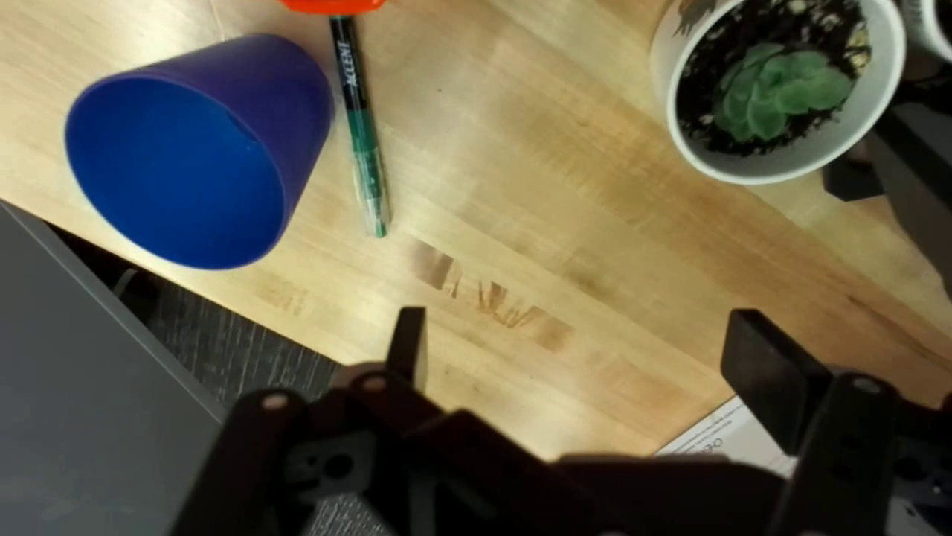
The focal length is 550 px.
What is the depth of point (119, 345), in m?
1.480
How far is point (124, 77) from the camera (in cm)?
18.3
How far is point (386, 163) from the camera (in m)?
0.293
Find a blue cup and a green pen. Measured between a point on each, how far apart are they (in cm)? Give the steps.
Blue cup: at (196, 131), depth ≈ 26.4 cm
Green pen: at (368, 173), depth ≈ 28.6 cm
Offset in the image plane ≈ 8.1 cm
Depth offset = 28.6 - 26.4 = 2.2 cm
Total distance = sqrt(offset in the image plane^2 + depth offset^2) = sqrt(8.1^2 + 2.2^2) = 8.4 cm
